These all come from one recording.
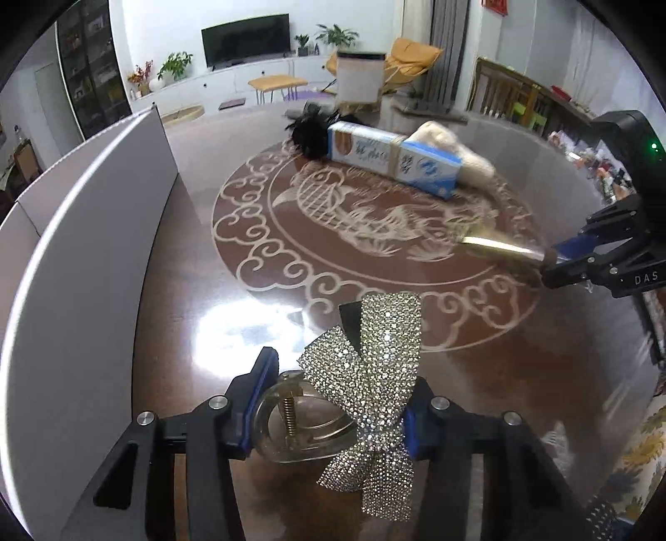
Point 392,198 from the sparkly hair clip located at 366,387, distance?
I get 19.6 centimeters.
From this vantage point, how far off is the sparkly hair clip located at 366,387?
The sparkly hair clip located at 366,387 sits about 8.6 centimeters away.
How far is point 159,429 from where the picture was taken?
Somewhere near 6.3 centimeters.
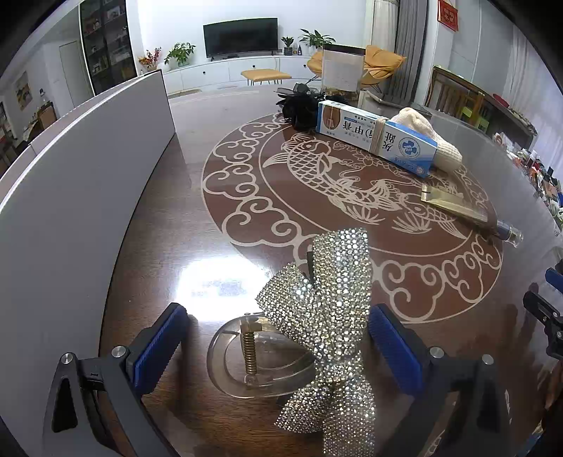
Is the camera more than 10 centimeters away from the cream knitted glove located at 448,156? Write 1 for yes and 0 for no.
1
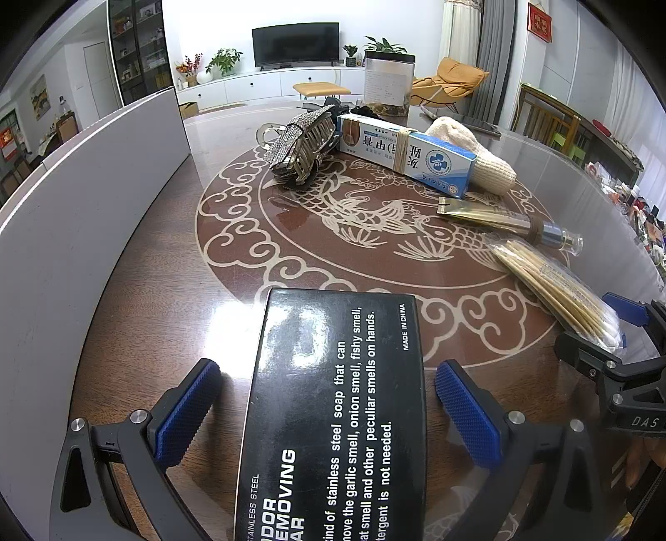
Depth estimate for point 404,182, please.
I'd say 21.4 centimeters.
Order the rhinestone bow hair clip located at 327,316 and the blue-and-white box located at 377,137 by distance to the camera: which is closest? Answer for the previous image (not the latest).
The rhinestone bow hair clip.
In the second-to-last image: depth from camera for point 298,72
Its depth is about 203.5 centimeters.
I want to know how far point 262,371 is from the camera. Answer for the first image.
9.9 centimeters, roughly.
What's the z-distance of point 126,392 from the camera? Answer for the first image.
12.2 centimeters.
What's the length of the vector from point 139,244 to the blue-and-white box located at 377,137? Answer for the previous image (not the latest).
Around 25.1 centimeters.
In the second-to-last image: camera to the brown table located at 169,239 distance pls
The camera is 14.7 centimeters from the brown table located at 169,239.
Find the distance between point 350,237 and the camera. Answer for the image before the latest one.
Approximately 10.4 centimeters.
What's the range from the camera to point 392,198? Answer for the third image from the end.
Roughly 23.1 centimeters from the viewpoint.
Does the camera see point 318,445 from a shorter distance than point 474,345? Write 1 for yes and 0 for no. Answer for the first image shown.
1
